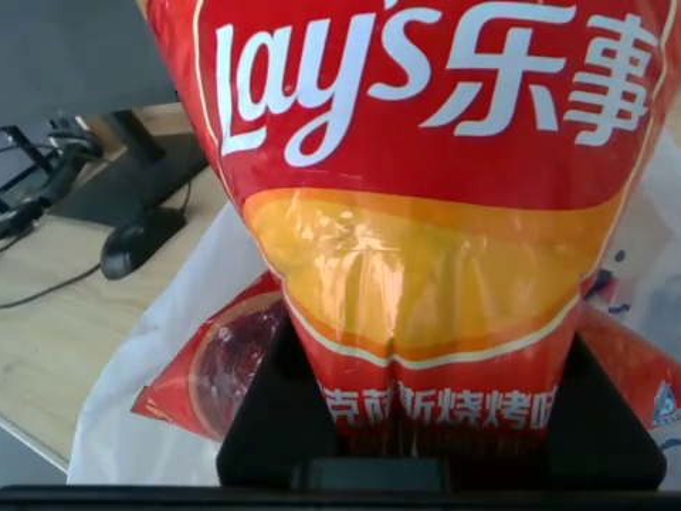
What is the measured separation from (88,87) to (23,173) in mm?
616

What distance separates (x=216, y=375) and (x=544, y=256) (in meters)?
0.070

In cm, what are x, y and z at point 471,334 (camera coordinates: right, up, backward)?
(1.8, -1.1, -6.1)

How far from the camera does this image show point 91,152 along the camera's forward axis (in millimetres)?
711

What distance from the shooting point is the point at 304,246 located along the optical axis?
6.4cm

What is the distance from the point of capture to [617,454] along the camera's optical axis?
0.212 ft

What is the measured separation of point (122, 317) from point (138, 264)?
0.202 ft

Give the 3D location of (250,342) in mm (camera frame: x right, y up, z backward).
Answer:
(-19, -19, -100)

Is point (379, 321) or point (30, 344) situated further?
point (30, 344)

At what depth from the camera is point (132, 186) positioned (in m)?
0.540

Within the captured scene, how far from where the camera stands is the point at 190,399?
0.322 feet

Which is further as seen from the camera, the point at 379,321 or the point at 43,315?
the point at 43,315

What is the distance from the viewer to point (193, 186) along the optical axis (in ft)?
1.633

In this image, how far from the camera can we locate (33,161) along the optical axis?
0.959 m

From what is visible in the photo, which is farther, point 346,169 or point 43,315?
point 43,315

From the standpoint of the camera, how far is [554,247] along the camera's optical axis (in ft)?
0.192

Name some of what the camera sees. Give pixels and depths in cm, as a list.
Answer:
- chip bag [423, 213]: 5.8 cm

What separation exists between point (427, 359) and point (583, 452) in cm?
2.9
